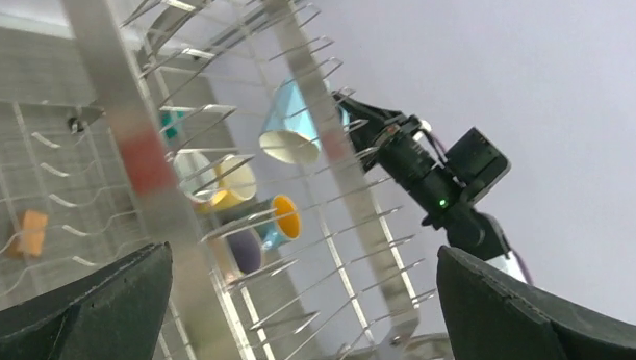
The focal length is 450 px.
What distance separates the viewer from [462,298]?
122 mm

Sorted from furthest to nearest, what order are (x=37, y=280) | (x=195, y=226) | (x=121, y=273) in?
1. (x=37, y=280)
2. (x=195, y=226)
3. (x=121, y=273)

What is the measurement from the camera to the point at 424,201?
1.905 feet

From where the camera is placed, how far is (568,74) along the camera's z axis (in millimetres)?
730

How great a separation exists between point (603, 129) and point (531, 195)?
0.147 meters

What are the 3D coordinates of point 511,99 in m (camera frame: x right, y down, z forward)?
(0.327, -0.136, 0.767)

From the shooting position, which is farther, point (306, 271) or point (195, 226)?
point (306, 271)

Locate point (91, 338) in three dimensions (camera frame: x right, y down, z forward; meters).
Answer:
(-0.048, 0.033, 0.092)

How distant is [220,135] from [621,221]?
733 mm

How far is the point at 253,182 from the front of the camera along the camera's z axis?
0.773 metres

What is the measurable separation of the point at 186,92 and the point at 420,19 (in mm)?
459

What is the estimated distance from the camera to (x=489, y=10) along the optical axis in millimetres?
767

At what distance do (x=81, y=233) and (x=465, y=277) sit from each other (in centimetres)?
56.4

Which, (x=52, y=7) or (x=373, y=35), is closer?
(x=52, y=7)

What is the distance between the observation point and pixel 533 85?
2.466ft

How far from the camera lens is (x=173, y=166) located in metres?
0.220

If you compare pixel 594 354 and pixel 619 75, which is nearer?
pixel 594 354

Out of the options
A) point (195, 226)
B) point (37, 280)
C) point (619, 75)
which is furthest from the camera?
point (619, 75)

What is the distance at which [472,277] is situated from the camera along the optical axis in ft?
0.378

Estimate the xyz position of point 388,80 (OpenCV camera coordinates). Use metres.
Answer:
(0.132, -0.185, 0.850)

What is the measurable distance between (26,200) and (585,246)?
823 millimetres

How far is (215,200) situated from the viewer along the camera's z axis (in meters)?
0.699

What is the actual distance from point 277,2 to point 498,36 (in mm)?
470
